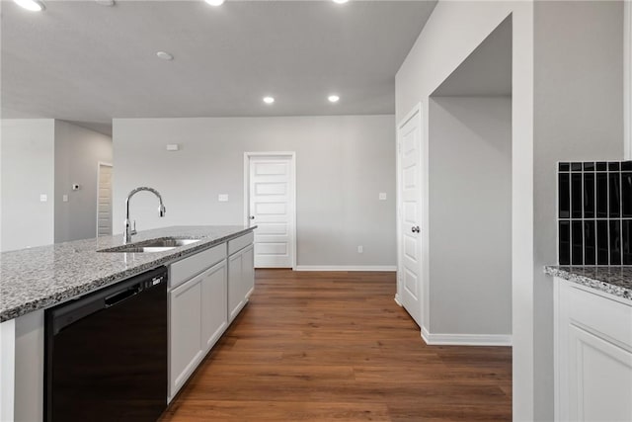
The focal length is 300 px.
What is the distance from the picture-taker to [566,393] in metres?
1.14

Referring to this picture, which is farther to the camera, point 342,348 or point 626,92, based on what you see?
point 342,348

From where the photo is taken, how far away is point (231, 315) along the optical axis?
2.62 m

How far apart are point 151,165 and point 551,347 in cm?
577

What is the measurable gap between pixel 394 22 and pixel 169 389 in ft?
9.94

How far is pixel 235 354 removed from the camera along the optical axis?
7.37 feet

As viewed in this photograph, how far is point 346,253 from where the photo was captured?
5070mm

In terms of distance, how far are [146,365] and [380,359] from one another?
5.01 ft

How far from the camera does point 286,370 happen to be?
2.03 meters

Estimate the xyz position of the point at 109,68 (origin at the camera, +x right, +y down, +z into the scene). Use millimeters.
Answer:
(-2321, -1596, 3332)

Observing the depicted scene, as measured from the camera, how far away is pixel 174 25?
99.5 inches

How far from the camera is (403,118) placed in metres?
3.07

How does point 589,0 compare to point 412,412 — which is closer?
point 589,0

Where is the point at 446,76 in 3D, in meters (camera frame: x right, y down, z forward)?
(0.90, -0.92, 2.04)

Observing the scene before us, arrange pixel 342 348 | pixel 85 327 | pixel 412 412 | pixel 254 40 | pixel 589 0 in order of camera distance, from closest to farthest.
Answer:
pixel 85 327, pixel 589 0, pixel 412 412, pixel 342 348, pixel 254 40

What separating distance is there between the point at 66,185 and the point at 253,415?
6.22m

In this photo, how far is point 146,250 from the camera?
2176mm

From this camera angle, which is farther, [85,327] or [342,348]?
[342,348]

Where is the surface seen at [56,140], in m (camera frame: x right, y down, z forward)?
(-4.74, -1.28, 5.43)

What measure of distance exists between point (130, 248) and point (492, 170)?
2.74 m

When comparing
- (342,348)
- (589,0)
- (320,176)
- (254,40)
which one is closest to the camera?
(589,0)

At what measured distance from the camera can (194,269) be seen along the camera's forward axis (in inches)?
72.6

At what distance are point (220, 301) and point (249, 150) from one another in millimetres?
3336
